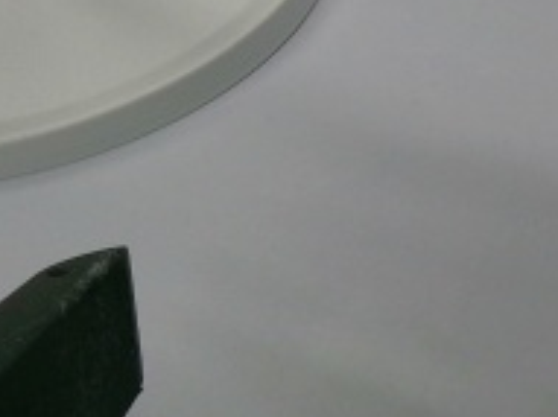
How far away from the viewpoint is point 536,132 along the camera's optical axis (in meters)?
0.155

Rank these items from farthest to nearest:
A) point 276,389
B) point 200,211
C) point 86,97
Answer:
1. point 86,97
2. point 200,211
3. point 276,389

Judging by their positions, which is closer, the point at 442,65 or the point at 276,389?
the point at 276,389

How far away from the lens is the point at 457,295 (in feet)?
0.427

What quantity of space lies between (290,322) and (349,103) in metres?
0.068

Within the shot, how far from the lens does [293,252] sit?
14.5 centimetres

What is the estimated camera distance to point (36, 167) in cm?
17.6

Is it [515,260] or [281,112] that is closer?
[515,260]

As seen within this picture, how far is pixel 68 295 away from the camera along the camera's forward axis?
80mm

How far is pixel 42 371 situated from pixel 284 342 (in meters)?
0.065

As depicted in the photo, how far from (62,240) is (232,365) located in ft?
0.188

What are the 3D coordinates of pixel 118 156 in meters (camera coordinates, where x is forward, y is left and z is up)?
(0.176, 0.042, 0.014)

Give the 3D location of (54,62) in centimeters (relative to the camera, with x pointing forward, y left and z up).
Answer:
(19.2, 6.3, 4.1)

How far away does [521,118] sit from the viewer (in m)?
0.159

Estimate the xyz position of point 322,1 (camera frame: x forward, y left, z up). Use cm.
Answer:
(20.6, -1.5, 6.6)

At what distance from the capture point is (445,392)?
0.386 feet

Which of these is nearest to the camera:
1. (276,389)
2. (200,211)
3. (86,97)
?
(276,389)

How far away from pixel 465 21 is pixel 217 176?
0.090 meters

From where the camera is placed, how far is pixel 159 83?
177 millimetres

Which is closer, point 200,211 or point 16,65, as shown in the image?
point 200,211

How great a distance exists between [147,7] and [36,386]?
15.3cm

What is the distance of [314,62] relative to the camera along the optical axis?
0.187 meters

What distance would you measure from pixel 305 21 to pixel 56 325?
0.484 feet
